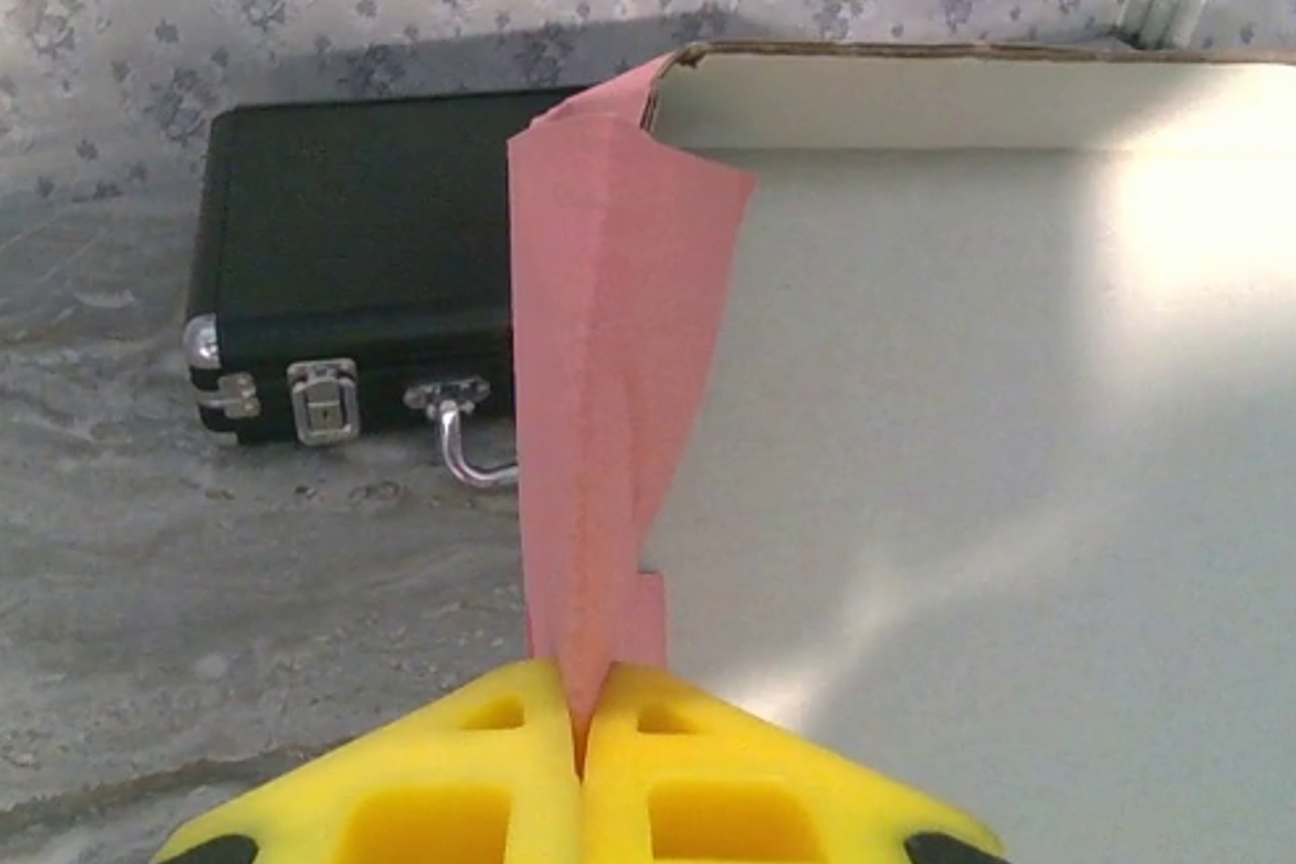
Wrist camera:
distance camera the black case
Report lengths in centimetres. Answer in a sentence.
It's 46cm away.
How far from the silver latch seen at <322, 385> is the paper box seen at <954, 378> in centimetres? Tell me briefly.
Roughly 32cm.
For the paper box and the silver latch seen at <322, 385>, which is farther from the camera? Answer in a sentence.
The more distant is the silver latch.
